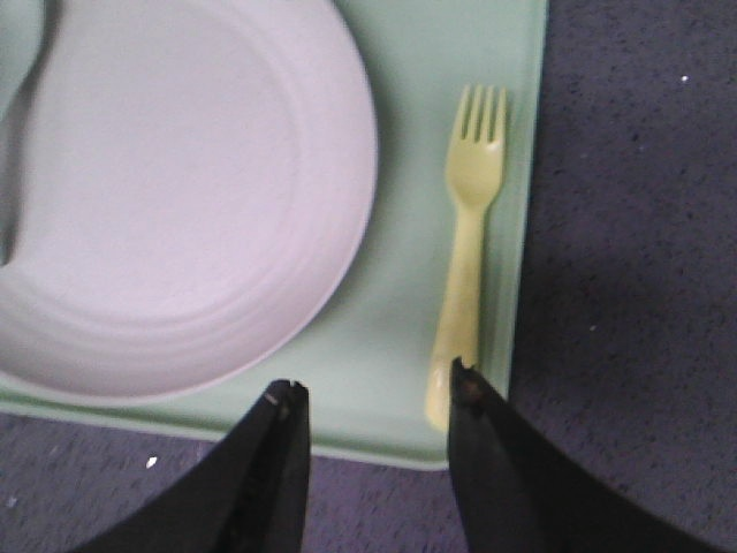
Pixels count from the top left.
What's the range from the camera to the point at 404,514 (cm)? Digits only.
26.3
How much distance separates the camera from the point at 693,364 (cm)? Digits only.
26.0
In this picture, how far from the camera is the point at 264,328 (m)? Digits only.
0.248
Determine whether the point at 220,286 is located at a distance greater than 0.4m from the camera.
no
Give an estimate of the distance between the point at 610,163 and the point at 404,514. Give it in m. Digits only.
0.187
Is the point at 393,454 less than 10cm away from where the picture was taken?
no
